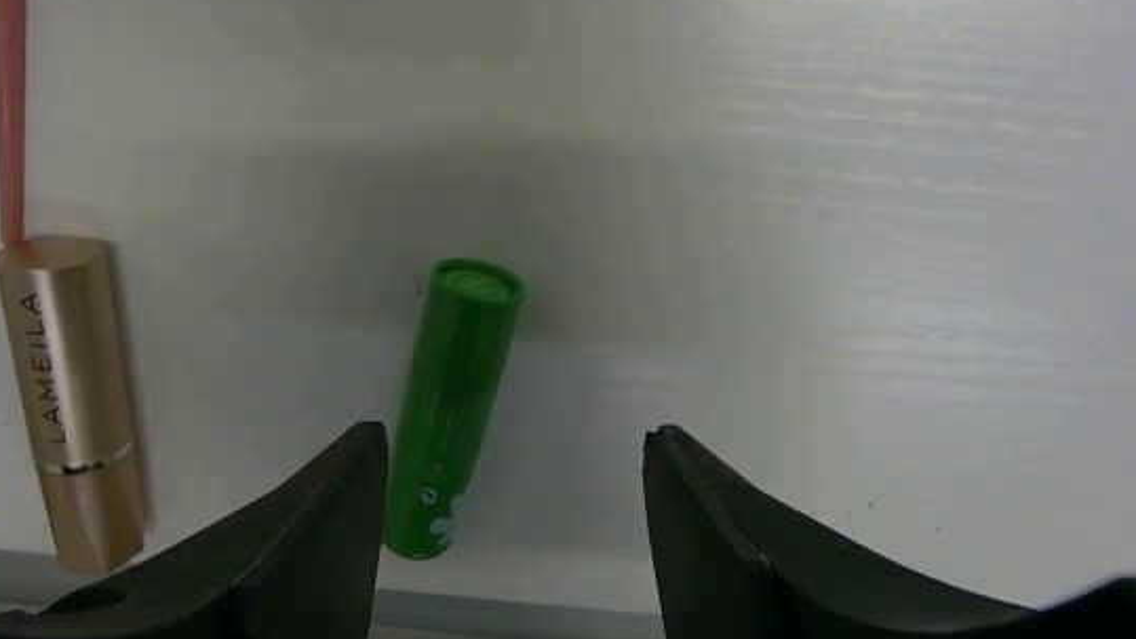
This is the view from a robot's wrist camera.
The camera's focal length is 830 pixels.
Not the length, the width: how wide is the green tube @ (452,405) in centimetres? Leave out the unit.
Answer:
1.9
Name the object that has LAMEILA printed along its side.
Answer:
A lipstick tube
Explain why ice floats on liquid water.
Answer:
Ice floats because it is less dense than liquid water.
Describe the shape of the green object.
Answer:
It is a slim cylinder.
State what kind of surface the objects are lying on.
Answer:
A shiny white surface
what is distance of the green tube @ (452,405) to the camera
Answer in centimetres. Leave out the unit.
Answer:
17.2
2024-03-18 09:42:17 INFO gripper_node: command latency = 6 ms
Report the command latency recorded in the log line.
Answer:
6 ms
